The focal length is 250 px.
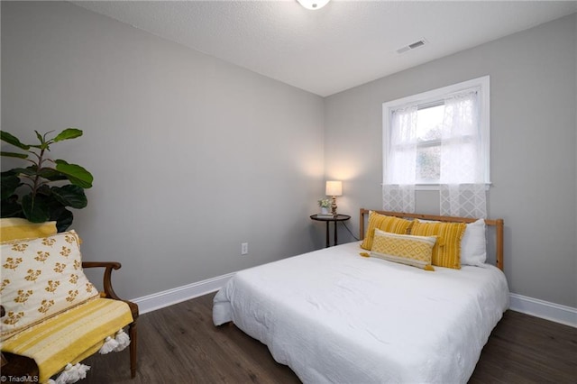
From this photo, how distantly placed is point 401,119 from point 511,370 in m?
2.53

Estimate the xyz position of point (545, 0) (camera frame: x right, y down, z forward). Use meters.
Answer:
(1.98, -1.47, 1.90)

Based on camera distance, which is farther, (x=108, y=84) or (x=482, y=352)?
(x=108, y=84)

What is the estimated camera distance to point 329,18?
2.11 meters

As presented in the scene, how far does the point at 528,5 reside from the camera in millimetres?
1952

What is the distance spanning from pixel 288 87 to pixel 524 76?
2.53m

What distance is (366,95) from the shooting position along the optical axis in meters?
3.40

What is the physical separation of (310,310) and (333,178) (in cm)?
265

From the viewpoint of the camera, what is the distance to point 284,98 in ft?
11.3

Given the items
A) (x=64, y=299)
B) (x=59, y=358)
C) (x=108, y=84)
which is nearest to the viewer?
(x=59, y=358)

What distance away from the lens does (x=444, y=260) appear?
7.27 feet

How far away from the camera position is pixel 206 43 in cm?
250

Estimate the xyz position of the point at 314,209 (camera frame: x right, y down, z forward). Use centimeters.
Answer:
(41, 28, 391)

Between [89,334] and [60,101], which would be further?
[60,101]

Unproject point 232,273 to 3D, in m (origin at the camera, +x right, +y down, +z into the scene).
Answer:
(-0.68, 0.98, 2.96)

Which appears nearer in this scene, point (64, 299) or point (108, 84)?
point (64, 299)

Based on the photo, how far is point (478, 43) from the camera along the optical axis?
2.46 m

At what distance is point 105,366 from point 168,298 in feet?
2.77

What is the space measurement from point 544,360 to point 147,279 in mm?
3151

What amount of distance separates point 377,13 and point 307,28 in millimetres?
592

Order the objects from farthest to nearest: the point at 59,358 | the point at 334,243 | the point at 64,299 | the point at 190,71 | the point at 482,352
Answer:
the point at 334,243
the point at 190,71
the point at 482,352
the point at 64,299
the point at 59,358

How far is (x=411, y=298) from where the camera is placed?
5.16ft

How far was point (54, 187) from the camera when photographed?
1.70 metres
